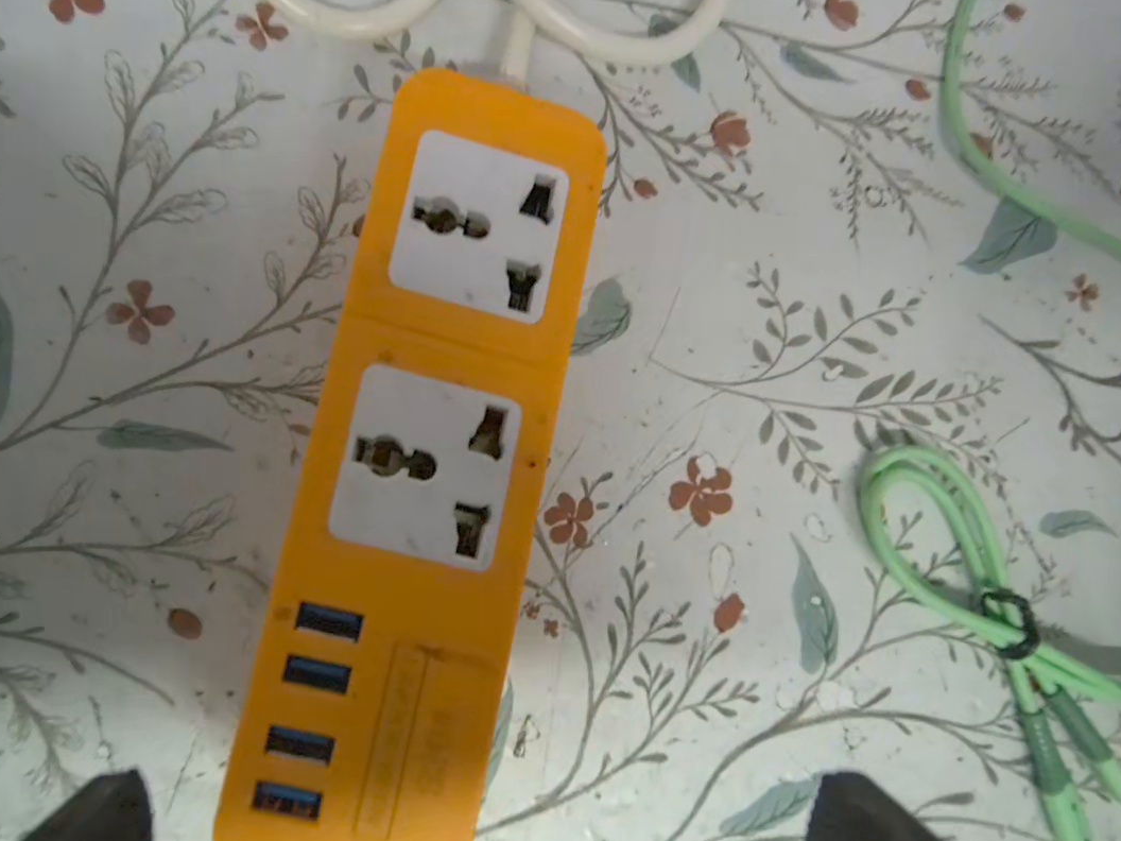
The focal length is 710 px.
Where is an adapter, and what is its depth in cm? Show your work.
Location: (358, 766)
Endpoints: (302, 469), (531, 519)
Span in pixels = √((531 − 302)² + (519 − 469)²) = 234 px
True span ≈ 4.5 cm
Distance = focal length × true span / span in pixels = 710 × 4.5 / 234 = 13.7 cm
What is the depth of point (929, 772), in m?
0.178
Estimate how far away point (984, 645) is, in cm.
18.5
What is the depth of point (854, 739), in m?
0.176
